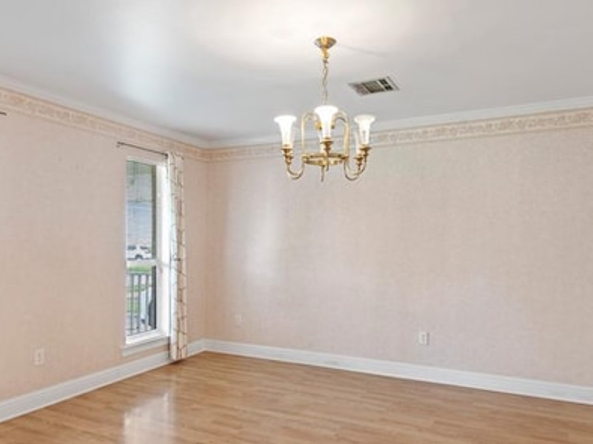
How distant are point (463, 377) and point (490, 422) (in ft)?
3.02

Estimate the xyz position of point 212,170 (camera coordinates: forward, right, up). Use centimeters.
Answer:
(589, -108, 65)

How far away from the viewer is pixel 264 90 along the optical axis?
3.84m

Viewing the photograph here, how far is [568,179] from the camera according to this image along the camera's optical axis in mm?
4119

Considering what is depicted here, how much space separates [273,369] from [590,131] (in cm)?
381

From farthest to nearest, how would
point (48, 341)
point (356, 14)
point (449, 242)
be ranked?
point (449, 242)
point (48, 341)
point (356, 14)

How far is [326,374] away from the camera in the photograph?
4794 mm

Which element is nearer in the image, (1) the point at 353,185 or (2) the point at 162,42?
(2) the point at 162,42

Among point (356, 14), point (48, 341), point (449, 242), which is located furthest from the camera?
point (449, 242)

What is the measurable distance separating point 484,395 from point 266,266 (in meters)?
2.70

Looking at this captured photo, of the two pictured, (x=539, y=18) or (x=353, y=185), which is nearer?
(x=539, y=18)

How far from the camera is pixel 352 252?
16.5 feet

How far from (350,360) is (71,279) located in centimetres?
294

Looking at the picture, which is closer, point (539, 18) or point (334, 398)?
point (539, 18)

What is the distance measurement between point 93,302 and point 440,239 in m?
3.43

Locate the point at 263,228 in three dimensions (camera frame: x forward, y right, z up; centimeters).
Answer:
(553, -40, -9)

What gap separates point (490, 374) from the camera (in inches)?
170

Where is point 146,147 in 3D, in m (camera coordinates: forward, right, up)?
(4.95, -1.61, 0.79)

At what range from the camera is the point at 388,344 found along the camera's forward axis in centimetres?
478

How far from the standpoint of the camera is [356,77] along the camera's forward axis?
11.5 ft

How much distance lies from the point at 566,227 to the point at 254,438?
3.22 meters

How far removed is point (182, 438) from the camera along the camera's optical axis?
3.17 meters

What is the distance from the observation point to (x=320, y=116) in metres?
2.70
